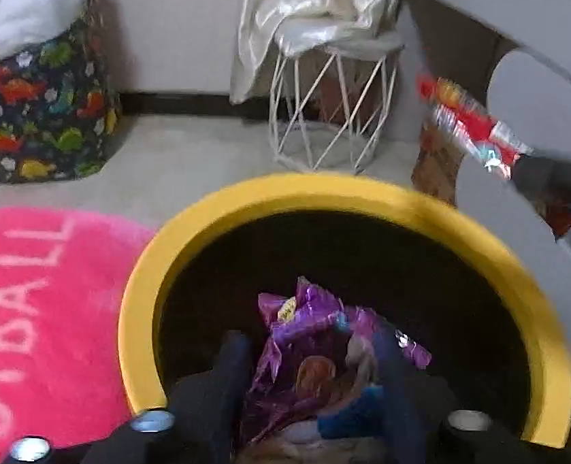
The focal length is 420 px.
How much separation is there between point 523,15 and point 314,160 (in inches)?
31.89

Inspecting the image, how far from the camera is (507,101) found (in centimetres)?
63.8

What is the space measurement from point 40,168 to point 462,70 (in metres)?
1.394

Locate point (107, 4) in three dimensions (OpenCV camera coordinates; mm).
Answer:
(-591, -748, 1145)

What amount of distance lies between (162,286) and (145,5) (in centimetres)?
126.5

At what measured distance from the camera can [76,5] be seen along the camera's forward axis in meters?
0.867

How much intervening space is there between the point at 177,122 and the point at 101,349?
51.67 inches

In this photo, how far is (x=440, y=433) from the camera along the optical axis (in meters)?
0.071

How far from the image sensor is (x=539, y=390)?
205mm

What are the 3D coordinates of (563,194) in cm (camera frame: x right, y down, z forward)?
(11.2, -1.6, 14.3)

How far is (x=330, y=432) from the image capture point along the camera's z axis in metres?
0.360

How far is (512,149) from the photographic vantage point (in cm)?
16.7

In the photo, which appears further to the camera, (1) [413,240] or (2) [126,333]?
(1) [413,240]

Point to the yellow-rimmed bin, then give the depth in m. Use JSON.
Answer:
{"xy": [545, 328], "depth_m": 0.233}

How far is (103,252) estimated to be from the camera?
0.283 meters

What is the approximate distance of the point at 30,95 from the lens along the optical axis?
0.875 meters

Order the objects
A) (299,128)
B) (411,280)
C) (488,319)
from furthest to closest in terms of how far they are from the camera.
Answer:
(299,128), (411,280), (488,319)

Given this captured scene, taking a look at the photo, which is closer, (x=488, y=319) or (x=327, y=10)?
(x=488, y=319)
